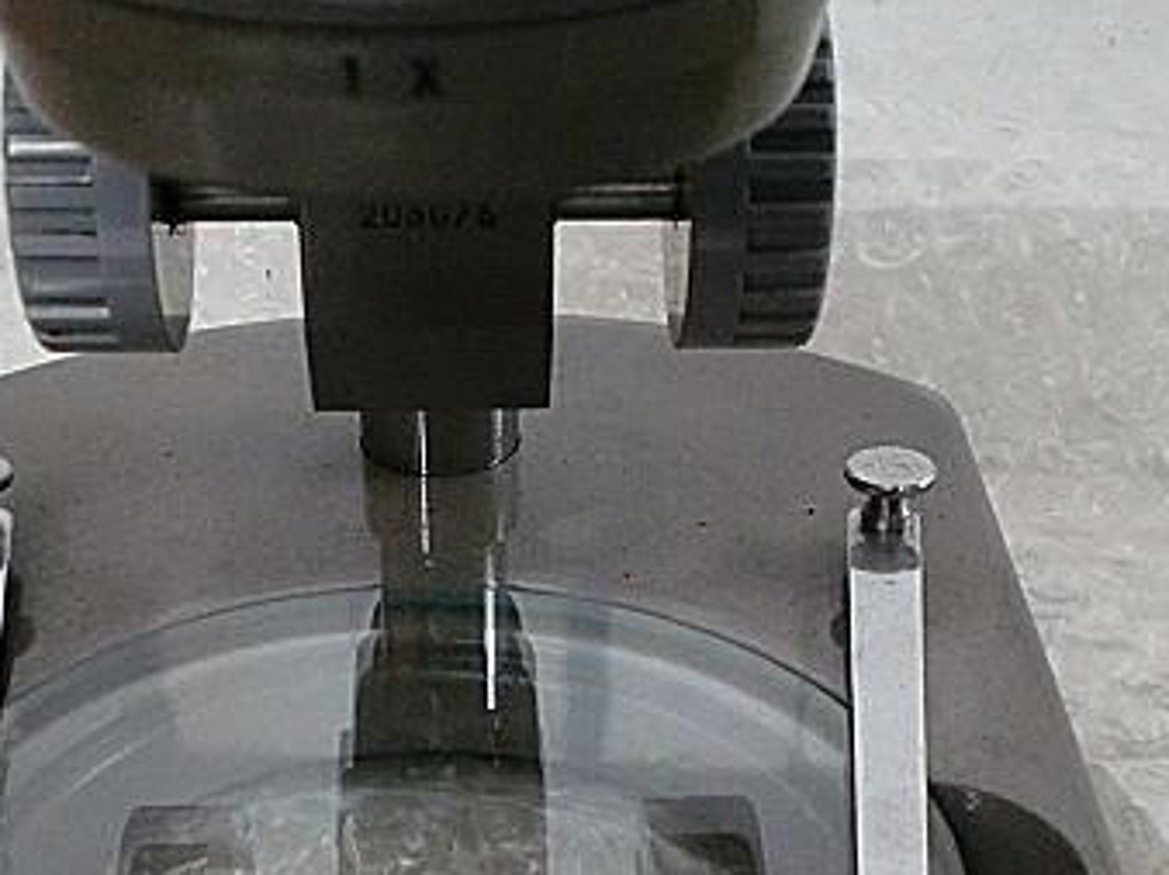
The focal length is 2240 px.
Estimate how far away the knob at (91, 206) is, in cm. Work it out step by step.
Edge pixels: (5, 69), (180, 350)
Real size ≈ 3.4 cm
Apparent size = √((180 − 5)² + (350 − 69)²) = 331 px
Distance = focal length × real size / apparent size = 2240 × 3.4 / 331 = 23.0 cm
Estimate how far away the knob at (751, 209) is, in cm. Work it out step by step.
Edge pixels: (827, 30), (808, 343)
Real size ≈ 3.2 cm
Apparent size = √((827 − 808)² + (343 − 30)²) = 314 px
Distance = focal length × real size / apparent size = 2240 × 3.2 / 314 = 22.8 cm
